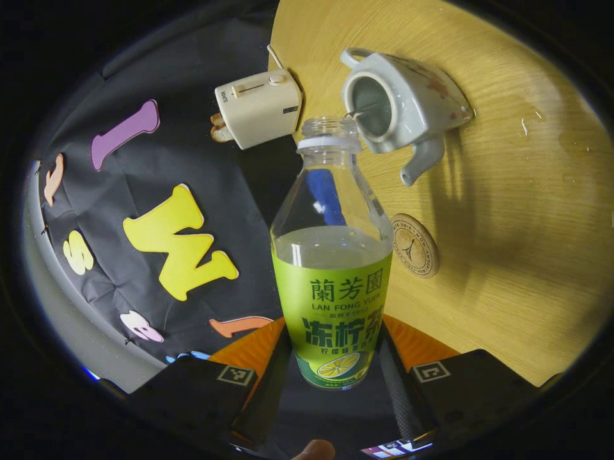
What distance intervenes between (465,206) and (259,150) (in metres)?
0.527

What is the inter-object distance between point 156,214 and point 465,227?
70.2cm

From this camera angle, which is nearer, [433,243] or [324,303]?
[324,303]

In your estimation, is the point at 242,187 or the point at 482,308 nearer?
the point at 482,308

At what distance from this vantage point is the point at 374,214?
0.086 meters

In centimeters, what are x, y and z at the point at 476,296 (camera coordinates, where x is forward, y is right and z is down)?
(14.3, 16.9, 7.6)

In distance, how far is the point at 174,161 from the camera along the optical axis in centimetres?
48.1

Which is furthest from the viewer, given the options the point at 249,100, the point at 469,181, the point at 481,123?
the point at 249,100

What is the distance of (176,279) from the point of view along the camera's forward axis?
1.824 ft

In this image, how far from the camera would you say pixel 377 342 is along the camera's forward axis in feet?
0.360

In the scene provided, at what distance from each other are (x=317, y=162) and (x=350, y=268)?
0.055m

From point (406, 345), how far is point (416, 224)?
16.0cm

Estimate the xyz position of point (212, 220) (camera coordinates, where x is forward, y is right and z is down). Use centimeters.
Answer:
(53.4, -26.9, -3.1)

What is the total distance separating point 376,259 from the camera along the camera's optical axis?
0.081 metres

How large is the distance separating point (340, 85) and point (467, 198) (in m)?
0.224

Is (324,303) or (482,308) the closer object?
(324,303)

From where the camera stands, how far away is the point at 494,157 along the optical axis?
0.260 feet

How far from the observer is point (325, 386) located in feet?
0.348

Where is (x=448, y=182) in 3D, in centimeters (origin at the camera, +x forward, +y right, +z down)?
(13.6, 11.5, -4.6)

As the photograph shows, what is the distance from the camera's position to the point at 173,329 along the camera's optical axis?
24.59 inches

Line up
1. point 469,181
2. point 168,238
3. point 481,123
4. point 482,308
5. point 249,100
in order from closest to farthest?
point 481,123, point 469,181, point 482,308, point 249,100, point 168,238

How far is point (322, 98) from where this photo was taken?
0.878ft

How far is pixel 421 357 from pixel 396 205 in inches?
8.09
